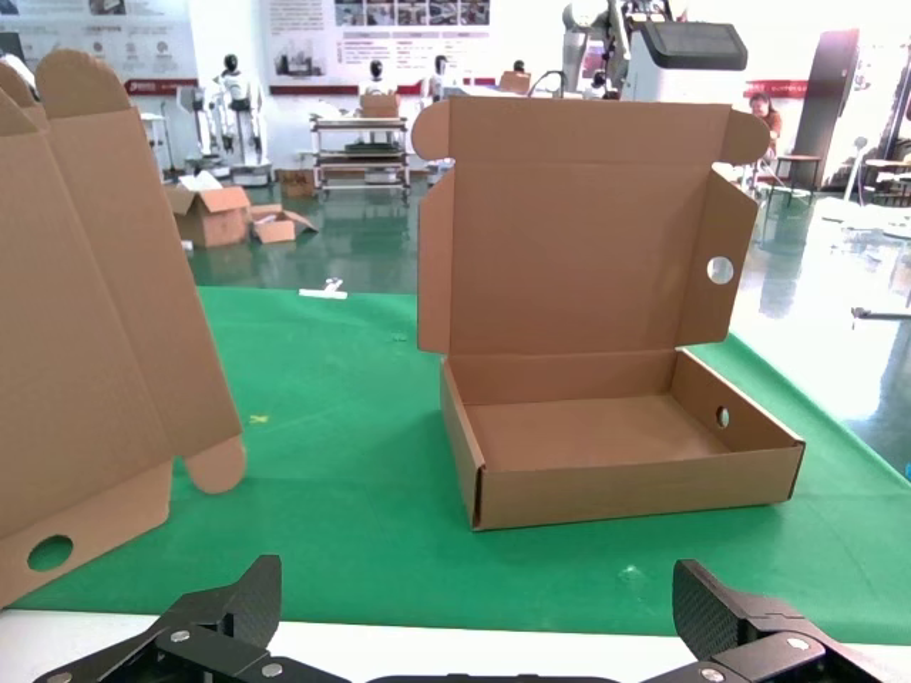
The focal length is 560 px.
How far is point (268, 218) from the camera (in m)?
3.39
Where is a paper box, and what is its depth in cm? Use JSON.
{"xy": [209, 216], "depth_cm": 305.9}
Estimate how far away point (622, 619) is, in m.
0.31
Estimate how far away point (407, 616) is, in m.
0.31
